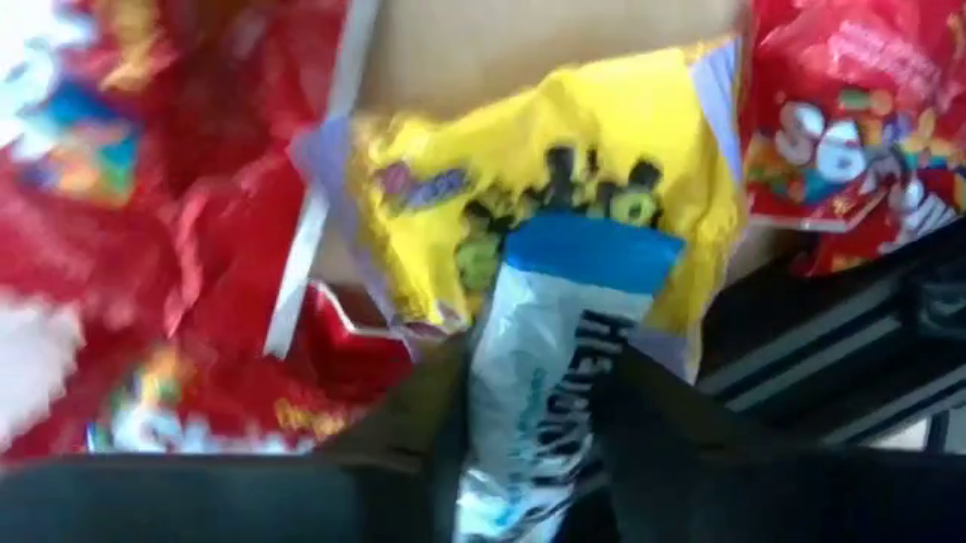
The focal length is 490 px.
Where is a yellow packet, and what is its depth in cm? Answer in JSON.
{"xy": [595, 145], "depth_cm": 8.2}
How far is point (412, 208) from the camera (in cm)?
8.5
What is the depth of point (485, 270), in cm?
8.8
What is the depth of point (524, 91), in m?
0.088
